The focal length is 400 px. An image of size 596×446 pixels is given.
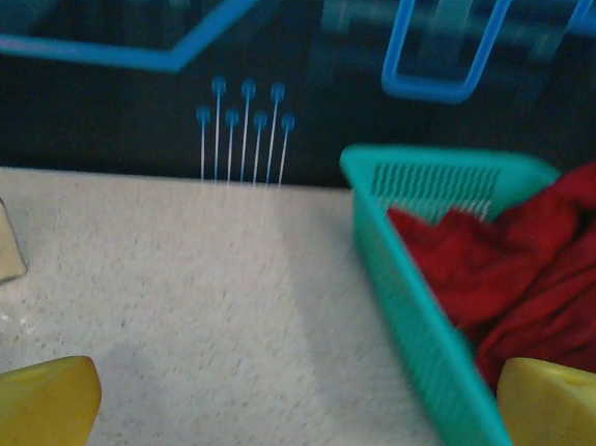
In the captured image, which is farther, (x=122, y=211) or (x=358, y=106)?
(x=358, y=106)

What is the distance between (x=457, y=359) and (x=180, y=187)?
1.319 feet

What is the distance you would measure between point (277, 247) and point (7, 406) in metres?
0.394

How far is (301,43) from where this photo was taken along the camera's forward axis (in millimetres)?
481

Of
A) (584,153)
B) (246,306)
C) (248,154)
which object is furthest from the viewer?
(584,153)

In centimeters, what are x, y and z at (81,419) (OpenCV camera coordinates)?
(-4.8, 4.3, 8.6)

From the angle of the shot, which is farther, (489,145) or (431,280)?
(489,145)

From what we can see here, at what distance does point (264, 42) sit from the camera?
476mm

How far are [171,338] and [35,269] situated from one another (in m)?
0.158

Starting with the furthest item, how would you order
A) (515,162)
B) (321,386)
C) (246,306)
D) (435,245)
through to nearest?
(515,162) → (435,245) → (246,306) → (321,386)

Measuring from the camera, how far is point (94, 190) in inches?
19.41

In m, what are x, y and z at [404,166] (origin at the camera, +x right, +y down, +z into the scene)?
(0.122, -0.065, 0.466)

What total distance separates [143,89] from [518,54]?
47.3cm

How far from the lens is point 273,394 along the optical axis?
1.028 feet

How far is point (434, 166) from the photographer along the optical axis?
475 millimetres

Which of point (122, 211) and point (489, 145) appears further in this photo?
point (489, 145)

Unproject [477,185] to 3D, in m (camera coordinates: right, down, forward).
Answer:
(0.222, -0.046, 0.503)

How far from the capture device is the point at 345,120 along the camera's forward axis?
544mm

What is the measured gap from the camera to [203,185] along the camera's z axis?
0.539 m

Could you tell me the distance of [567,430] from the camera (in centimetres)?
7.1

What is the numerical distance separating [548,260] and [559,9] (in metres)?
0.328

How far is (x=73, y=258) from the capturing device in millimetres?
397

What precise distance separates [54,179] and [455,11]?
0.530m
